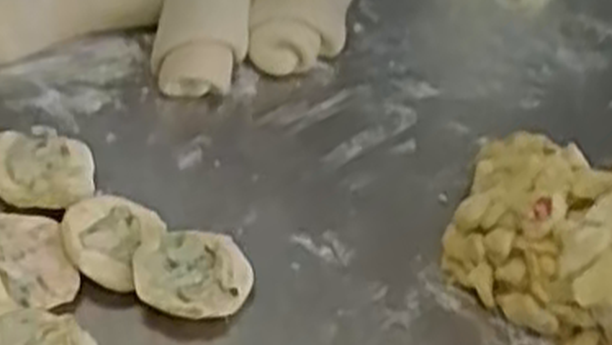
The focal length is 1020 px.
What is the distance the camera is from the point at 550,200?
519 millimetres

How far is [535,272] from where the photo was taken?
0.517 meters

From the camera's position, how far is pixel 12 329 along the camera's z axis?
18.41 inches

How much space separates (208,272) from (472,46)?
271mm

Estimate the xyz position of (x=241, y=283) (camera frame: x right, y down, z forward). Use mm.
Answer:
(-32, 56, 515)

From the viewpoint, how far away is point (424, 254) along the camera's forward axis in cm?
55.1

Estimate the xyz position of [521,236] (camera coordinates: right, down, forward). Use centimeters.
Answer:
(10.9, 3.2, 52.1)

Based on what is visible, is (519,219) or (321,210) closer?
(519,219)

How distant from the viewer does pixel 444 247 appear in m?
0.545

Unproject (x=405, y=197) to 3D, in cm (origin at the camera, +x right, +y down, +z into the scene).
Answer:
(5.6, 1.4, 58.4)

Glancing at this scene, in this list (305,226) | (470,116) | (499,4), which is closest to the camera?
(305,226)

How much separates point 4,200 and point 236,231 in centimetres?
12.5

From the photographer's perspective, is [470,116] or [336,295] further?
[470,116]

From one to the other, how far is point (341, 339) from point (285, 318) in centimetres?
3.0

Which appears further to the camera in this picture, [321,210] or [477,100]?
[477,100]

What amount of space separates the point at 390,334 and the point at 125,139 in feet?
0.637

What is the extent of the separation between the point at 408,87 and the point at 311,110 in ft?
0.220

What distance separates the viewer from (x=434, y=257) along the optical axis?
0.551 m

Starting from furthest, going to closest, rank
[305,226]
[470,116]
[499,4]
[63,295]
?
[499,4] → [470,116] → [305,226] → [63,295]

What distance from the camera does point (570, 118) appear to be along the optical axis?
25.59 inches

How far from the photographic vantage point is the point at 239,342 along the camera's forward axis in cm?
51.0

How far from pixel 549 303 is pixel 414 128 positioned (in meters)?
0.159

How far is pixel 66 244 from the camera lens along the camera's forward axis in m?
0.513
